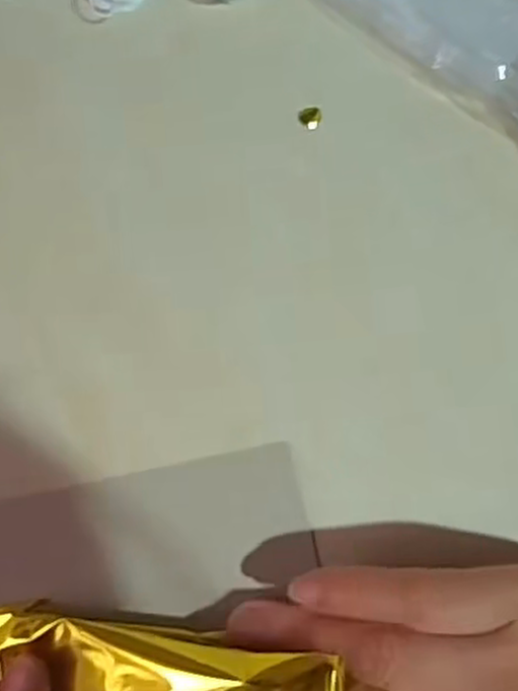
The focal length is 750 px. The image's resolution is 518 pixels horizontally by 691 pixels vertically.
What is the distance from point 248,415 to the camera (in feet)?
0.865

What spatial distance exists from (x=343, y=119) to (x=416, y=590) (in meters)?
0.178

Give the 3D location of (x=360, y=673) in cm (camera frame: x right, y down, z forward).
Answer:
(2.8, 9.3, 21.1)

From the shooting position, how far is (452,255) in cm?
28.4

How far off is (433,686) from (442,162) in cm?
18.6

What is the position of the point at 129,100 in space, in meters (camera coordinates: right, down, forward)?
(-0.050, -0.093, 0.289)

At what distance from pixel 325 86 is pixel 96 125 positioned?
0.090 m

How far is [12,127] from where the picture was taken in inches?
11.11

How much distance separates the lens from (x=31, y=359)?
0.835 ft

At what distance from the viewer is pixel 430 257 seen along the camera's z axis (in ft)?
0.929

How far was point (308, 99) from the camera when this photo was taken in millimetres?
297

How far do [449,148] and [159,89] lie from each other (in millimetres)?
113

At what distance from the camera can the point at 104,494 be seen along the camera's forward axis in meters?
0.251

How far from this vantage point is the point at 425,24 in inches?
11.75

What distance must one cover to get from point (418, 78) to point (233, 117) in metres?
0.074

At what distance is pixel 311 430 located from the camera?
10.33 inches

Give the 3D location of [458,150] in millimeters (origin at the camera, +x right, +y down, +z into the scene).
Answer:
(75, -74, 296)
